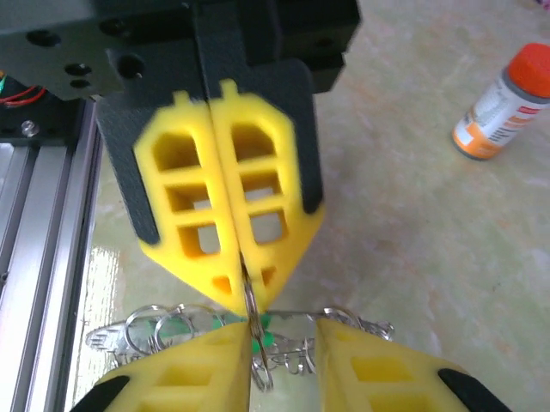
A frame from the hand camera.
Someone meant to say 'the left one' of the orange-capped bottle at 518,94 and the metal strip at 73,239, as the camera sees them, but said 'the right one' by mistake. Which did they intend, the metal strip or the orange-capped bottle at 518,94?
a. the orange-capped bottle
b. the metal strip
b
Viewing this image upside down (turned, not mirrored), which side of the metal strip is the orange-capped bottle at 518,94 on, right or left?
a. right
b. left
b
